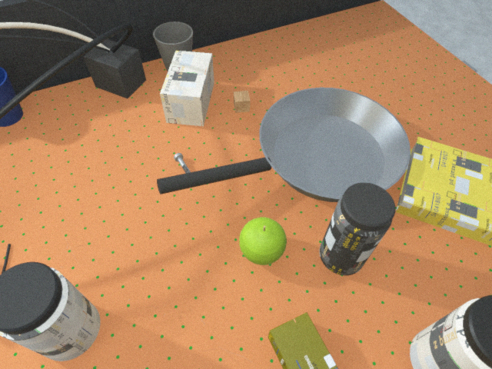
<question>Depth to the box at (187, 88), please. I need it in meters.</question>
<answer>0.619 m or so.</answer>
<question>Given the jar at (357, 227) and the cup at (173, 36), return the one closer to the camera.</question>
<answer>The jar is closer to the camera.</answer>
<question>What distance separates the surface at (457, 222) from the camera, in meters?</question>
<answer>I'd estimate 0.528 m.</answer>
